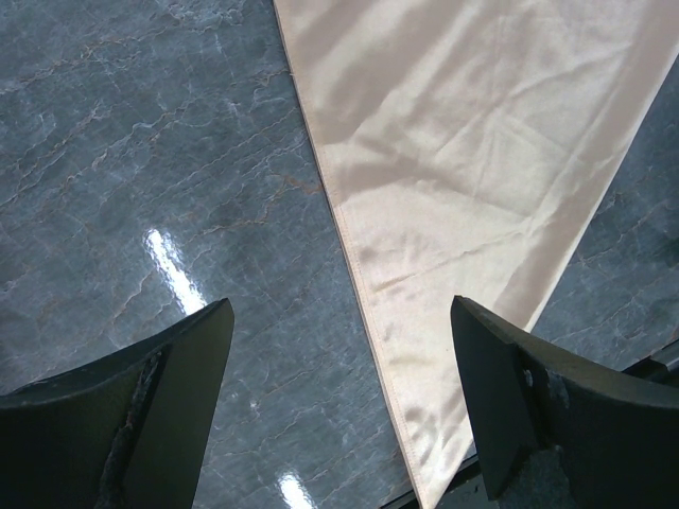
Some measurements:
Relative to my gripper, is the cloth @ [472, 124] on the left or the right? Right
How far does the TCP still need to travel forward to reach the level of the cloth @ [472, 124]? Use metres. 0.217 metres
